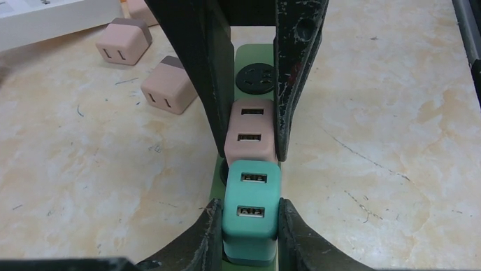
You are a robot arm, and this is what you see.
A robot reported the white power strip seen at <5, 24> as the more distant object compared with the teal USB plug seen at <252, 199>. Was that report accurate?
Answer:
yes
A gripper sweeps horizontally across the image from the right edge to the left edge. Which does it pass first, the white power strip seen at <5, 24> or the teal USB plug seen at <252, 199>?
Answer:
the teal USB plug
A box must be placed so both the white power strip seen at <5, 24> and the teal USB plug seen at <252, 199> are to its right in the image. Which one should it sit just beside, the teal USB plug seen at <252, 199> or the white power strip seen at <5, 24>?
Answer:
the white power strip
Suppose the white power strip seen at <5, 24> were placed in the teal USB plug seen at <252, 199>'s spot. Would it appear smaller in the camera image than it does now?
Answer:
no
